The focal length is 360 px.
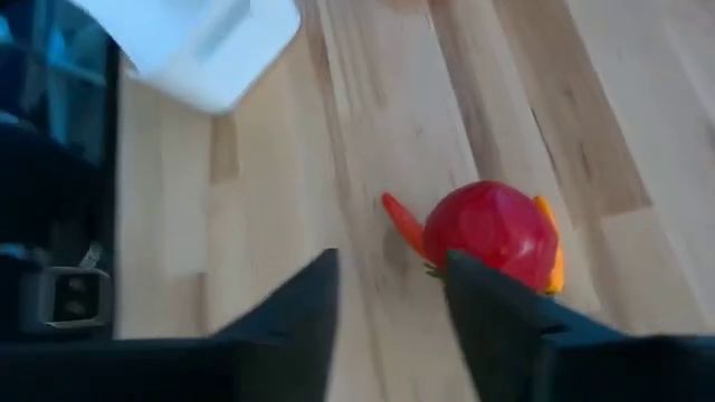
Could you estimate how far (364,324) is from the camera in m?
0.237

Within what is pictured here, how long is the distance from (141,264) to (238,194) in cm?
10.8

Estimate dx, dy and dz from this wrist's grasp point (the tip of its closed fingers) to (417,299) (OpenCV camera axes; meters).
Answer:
(0.023, 0.045, 0.122)

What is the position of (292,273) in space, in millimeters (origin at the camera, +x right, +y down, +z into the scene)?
(-53, 52, 262)

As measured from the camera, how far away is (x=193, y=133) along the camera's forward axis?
32.4 centimetres

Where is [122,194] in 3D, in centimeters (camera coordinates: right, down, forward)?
(-22.5, -0.6, 33.2)

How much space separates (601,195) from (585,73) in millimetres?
82

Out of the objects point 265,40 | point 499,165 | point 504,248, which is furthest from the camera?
point 265,40

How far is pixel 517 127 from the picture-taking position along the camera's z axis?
0.779ft

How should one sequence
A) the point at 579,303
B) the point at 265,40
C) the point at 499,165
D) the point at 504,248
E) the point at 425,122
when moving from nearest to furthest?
the point at 504,248 < the point at 579,303 < the point at 499,165 < the point at 425,122 < the point at 265,40

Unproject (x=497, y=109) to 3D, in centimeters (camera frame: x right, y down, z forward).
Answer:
(9.0, -6.2, 24.4)

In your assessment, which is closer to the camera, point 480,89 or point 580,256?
point 580,256

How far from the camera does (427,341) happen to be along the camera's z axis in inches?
8.81

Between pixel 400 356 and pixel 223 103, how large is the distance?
0.246 meters

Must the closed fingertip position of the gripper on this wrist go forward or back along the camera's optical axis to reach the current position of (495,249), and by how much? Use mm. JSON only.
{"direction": "forward", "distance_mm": 56}

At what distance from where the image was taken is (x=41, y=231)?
0.289m

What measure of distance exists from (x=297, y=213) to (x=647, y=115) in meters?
0.236

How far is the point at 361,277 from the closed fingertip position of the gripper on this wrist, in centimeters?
14.1

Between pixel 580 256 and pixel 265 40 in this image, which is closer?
pixel 580 256

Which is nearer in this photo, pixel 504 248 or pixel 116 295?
pixel 504 248

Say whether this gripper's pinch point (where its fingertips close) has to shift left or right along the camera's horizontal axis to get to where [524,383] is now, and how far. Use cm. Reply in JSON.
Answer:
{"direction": "right", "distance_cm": 1.8}

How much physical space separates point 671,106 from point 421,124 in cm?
14.9

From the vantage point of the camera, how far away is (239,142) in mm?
305

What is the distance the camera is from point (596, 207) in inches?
8.36

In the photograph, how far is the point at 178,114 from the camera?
336mm

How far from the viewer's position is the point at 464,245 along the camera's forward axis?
172 mm

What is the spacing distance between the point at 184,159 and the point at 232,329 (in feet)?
0.983
